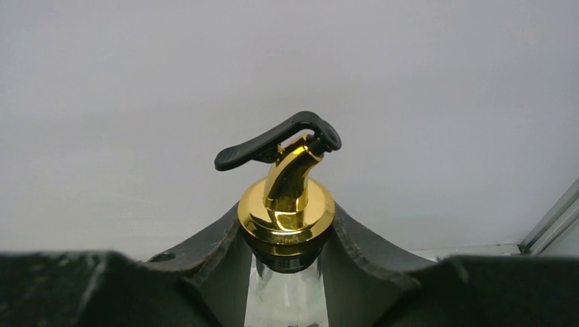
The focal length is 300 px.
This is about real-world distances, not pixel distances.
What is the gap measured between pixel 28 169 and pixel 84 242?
0.735 ft

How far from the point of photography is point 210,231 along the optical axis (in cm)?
9.6

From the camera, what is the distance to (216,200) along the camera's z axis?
516mm

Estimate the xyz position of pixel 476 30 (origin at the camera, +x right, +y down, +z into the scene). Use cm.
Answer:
(19.9, -14.5, 31.2)

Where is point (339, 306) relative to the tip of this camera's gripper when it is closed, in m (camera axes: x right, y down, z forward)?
(0.017, 0.025, -0.060)

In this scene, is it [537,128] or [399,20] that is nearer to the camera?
[399,20]

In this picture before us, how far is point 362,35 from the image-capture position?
31.6 cm

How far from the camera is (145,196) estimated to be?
509 millimetres

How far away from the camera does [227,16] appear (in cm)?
30.4

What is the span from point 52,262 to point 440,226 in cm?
63.3

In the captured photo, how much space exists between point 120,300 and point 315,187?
0.089 meters

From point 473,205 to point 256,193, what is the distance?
0.535m

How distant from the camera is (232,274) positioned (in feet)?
0.286

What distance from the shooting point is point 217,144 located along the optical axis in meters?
0.424

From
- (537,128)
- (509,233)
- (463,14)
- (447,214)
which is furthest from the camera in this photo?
(509,233)

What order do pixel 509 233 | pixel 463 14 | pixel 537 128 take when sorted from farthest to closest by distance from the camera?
pixel 509 233
pixel 537 128
pixel 463 14

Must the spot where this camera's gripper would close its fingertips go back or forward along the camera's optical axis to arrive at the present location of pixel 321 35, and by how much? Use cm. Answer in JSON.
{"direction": "forward", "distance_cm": 16.7}

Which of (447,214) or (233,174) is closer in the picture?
(233,174)

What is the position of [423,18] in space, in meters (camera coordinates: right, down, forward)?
(0.139, -0.154, 0.304)

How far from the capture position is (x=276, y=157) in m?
0.103

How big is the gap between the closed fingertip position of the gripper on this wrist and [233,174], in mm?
331

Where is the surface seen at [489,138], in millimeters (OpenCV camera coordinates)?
(284, -39, 415)

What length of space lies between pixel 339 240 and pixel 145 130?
1.278 ft

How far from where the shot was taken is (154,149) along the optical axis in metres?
0.432

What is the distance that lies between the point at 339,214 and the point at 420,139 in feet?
1.148

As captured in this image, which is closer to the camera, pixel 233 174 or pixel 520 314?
pixel 520 314

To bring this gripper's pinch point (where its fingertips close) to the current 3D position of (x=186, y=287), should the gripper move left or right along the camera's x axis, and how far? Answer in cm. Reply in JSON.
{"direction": "left", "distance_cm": 1.7}
